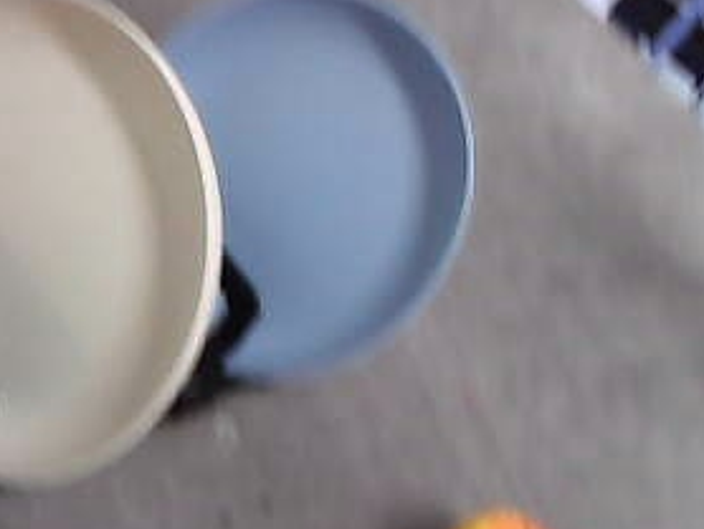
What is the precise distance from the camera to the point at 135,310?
45.8 centimetres

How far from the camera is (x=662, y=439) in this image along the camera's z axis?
0.720 meters

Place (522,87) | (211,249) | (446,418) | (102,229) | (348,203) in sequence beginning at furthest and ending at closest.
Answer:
(522,87), (446,418), (348,203), (102,229), (211,249)

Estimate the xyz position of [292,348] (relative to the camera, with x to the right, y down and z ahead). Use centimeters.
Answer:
(-2.9, 4.1, 56.6)

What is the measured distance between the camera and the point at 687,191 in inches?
36.89

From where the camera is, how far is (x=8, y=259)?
498mm

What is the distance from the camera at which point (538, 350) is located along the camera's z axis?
0.726m

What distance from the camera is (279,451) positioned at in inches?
23.10

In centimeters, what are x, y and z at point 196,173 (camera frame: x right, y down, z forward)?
(-5.7, -3.3, 42.8)

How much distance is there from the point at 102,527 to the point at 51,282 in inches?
4.54

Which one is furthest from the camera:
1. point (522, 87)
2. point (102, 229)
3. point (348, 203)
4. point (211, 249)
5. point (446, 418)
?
point (522, 87)

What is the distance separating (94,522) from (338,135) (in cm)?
22.2

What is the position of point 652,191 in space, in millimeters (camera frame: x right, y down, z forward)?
(237, -58, 913)

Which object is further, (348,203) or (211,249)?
(348,203)

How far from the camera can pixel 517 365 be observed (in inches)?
27.91

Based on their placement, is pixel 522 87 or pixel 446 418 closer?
pixel 446 418

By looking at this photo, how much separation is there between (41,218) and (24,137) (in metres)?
0.035

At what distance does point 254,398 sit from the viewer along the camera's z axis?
603 millimetres

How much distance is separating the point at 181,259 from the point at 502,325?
0.334 meters

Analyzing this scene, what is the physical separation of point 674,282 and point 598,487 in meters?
0.229

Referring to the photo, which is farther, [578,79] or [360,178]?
[578,79]

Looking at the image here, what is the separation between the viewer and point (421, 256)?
21.47 inches

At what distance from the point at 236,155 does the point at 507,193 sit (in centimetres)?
28.7
